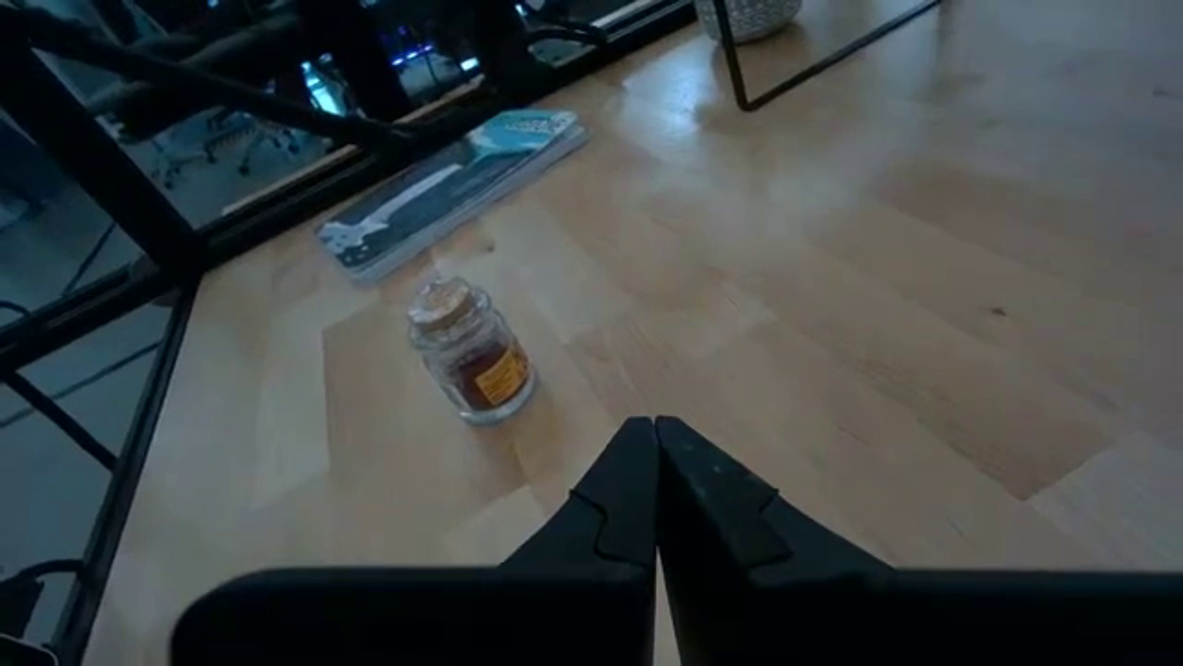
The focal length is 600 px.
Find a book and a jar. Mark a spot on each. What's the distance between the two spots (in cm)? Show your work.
Book: pixel (440, 193), depth ≈ 48.0 cm
Jar: pixel (463, 335), depth ≈ 25.1 cm
Offset in the image plane ≈ 13.3 cm
Depth offset = 48.0 − 25.1 = 22.9 cm
Straight-line distance = √(offset in the image plane² + depth offset²) = √(13.3² + 22.9²) = 26.5 cm
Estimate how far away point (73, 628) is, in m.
0.267
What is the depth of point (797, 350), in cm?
24.7
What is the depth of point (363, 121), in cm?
55.9
